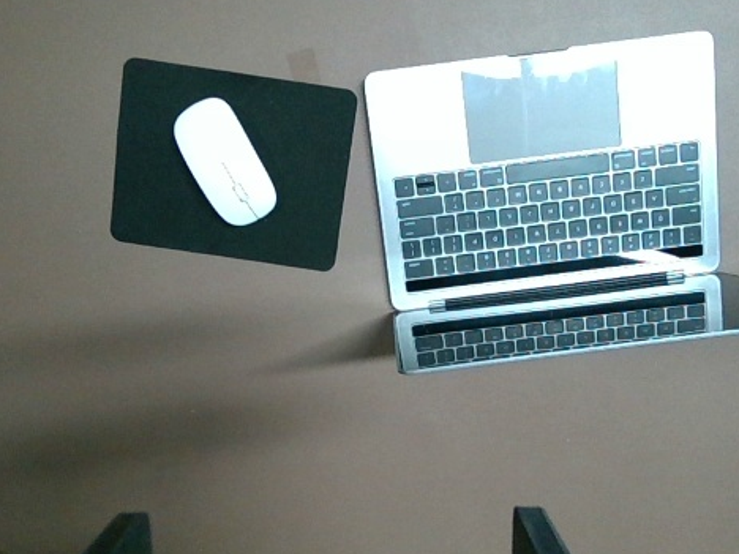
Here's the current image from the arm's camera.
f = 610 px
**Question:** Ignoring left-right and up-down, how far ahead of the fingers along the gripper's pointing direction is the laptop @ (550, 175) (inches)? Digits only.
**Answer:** 15.4

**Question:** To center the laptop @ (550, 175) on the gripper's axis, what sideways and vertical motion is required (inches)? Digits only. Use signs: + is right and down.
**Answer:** [6.5, -5.2]

